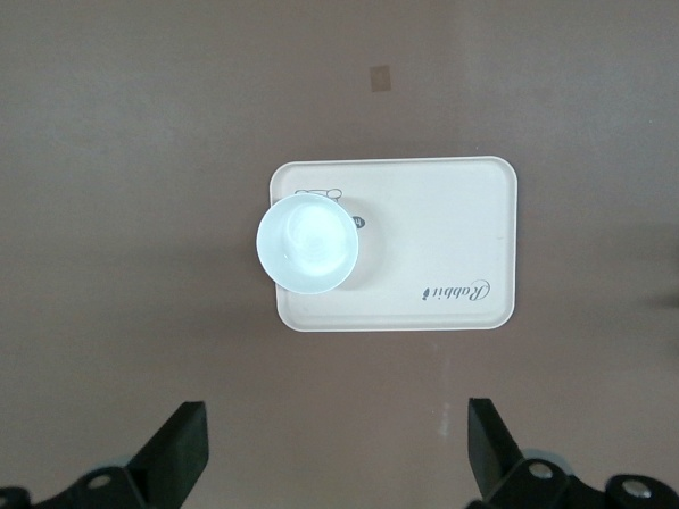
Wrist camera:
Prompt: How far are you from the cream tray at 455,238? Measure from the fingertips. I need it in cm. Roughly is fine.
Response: ~42cm

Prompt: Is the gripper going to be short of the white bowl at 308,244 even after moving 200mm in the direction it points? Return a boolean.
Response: True

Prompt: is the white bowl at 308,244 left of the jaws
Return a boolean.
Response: True

